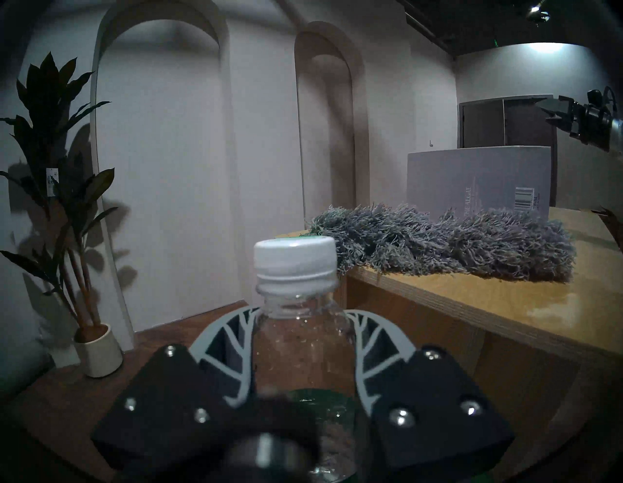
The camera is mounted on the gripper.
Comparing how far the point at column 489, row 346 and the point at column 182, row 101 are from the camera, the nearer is the point at column 489, row 346.
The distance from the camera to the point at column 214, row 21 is 1.31 m.
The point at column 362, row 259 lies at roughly 0.31 m from the camera.
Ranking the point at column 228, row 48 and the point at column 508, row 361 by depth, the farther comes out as the point at column 228, row 48.
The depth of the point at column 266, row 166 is 1.60 m.
